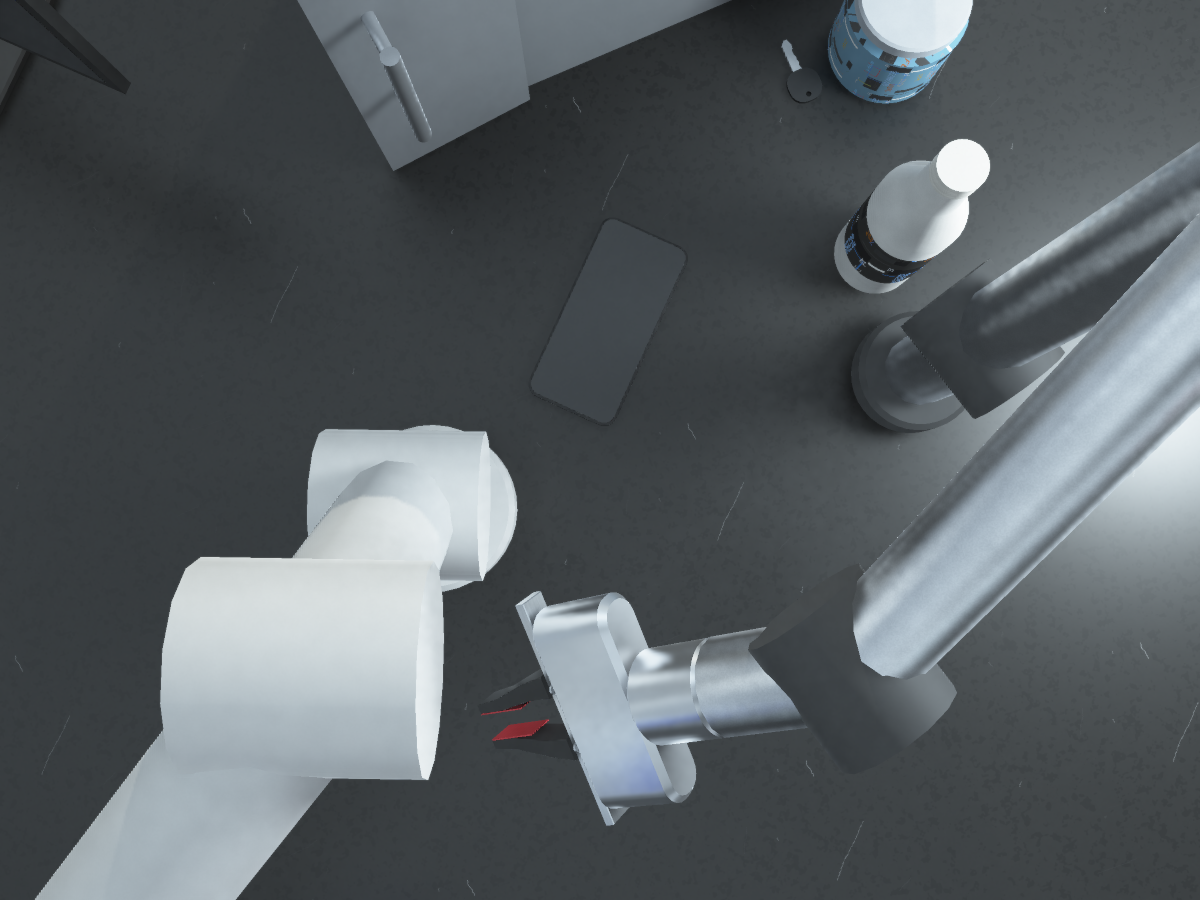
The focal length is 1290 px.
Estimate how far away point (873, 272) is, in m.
0.89
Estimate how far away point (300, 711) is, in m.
0.49
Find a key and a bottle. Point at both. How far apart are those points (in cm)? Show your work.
Key: at (801, 78), depth ≈ 96.0 cm
Bottle: at (910, 218), depth ≈ 78.9 cm
Offset in the image plane ≈ 14.1 cm
Depth offset = 96.0 - 78.9 = 17.1 cm
Total distance = √(offset in the image plane² + depth offset²) = √(14.1² + 17.1²) = 22.2 cm
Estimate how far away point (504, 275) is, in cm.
95.4
